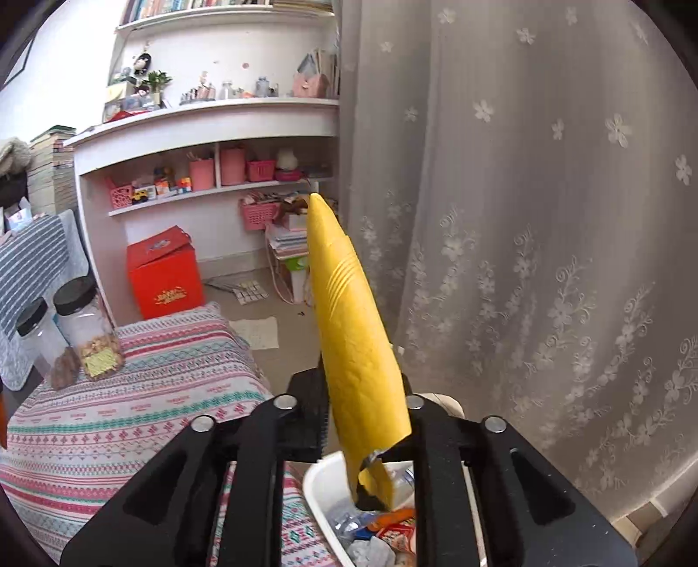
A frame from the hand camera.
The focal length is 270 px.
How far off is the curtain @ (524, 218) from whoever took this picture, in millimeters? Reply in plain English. Measured from the camera, the curtain @ (524, 218) is 374 mm away.
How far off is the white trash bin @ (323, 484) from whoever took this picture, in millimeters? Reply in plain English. Measured from the camera, the white trash bin @ (323, 484) is 271 mm away.
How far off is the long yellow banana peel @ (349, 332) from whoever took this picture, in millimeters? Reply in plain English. Measured from the camera, the long yellow banana peel @ (349, 332) is 82 mm away.
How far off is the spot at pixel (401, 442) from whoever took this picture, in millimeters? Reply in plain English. Measured from the camera, the spot at pixel (401, 442) is 70 mm away.
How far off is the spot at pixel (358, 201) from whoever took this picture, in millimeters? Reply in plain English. Measured from the camera, the spot at pixel (358, 201) is 659 mm away.
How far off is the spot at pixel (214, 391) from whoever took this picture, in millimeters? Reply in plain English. Measured from the camera, the spot at pixel (214, 391) is 345 mm away.
